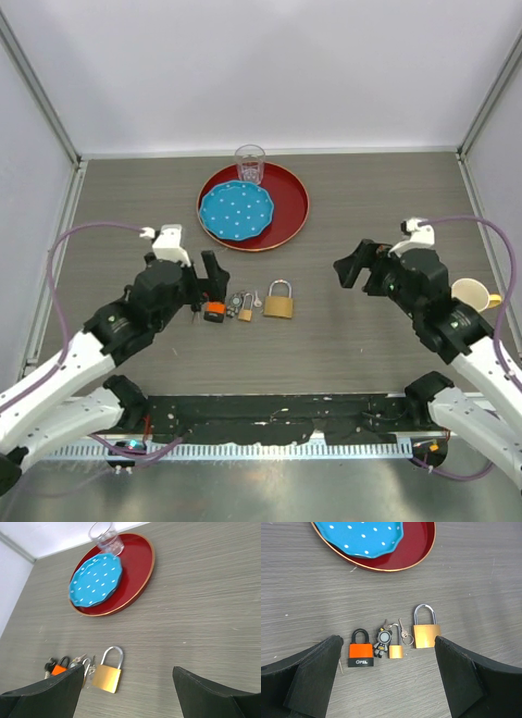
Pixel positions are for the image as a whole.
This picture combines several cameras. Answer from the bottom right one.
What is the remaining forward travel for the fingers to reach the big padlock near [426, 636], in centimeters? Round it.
approx. 11 cm
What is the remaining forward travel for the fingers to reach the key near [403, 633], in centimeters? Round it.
approx. 12 cm
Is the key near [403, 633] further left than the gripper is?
no
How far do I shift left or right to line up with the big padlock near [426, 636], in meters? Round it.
0.08 m to the right
